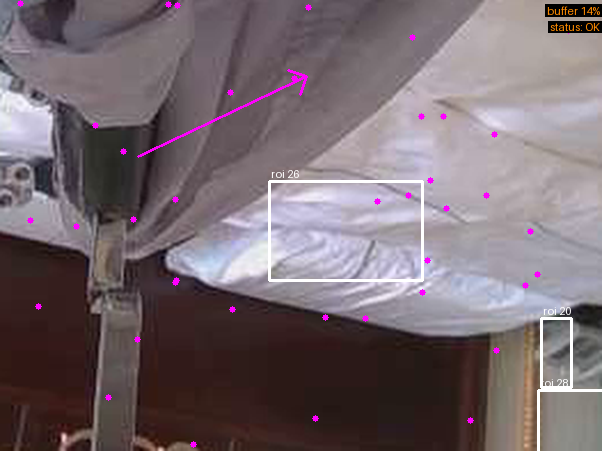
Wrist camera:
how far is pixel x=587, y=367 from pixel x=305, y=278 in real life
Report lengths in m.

0.99

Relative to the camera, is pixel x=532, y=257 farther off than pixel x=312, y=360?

No.

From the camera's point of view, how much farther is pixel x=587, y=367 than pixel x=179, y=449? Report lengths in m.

0.50

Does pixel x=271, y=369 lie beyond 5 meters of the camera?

No.

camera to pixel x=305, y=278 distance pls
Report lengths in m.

1.89

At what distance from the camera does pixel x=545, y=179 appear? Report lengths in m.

1.23

